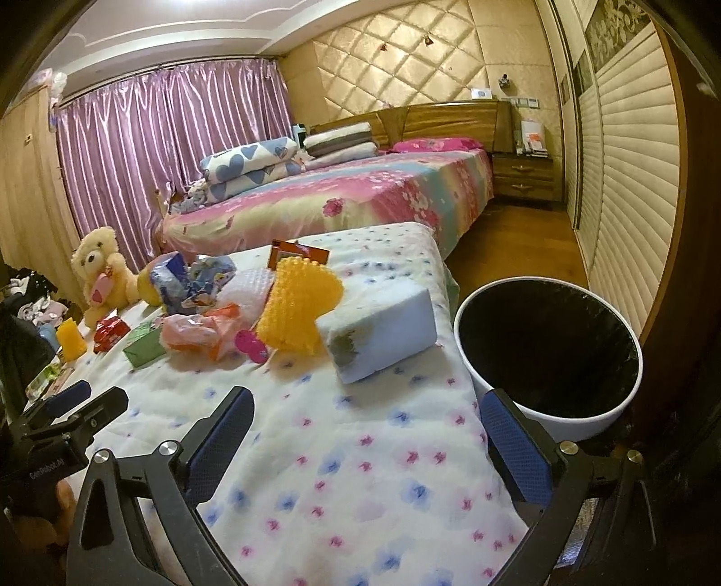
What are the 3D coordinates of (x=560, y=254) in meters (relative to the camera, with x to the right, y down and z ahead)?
(1.052, -0.303, 1.220)

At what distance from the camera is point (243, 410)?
0.097 m

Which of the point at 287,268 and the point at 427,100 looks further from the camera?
the point at 427,100

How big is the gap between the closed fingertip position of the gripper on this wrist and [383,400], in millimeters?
56

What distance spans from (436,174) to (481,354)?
96.5 centimetres

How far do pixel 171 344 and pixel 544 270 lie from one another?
1.391m

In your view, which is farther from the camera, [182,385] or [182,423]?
[182,385]

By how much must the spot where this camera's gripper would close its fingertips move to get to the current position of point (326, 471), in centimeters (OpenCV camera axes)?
(-2.5, 5.7, 1.3)

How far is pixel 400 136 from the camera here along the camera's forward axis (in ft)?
7.361

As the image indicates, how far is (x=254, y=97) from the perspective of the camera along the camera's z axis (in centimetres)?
228.5

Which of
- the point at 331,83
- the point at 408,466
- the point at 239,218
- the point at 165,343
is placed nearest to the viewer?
the point at 408,466

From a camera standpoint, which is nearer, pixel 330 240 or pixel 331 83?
pixel 330 240

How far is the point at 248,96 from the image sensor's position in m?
2.219

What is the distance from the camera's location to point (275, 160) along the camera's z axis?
1.621m

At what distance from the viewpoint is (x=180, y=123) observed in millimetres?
1733

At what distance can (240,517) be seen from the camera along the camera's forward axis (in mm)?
117

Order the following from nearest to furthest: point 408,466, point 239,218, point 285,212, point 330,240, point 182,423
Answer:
1. point 408,466
2. point 182,423
3. point 330,240
4. point 285,212
5. point 239,218

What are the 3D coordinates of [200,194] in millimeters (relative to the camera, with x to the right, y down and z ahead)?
(-1164, -813, 1579)

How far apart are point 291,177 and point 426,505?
6.129 ft

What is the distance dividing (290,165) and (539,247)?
1.689 meters

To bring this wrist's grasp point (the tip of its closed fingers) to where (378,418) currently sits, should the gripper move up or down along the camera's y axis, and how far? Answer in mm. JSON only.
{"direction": "down", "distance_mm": 32}

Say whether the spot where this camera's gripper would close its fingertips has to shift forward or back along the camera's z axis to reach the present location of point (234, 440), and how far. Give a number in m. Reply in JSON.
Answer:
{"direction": "back", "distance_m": 0.043}

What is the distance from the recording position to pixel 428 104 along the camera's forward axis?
1.972m

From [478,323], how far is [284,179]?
1774mm

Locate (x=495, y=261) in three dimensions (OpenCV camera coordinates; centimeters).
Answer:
(63.5, -24.3, 126.0)

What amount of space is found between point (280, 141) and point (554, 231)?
6.327ft

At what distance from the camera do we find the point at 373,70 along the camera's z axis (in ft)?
6.742
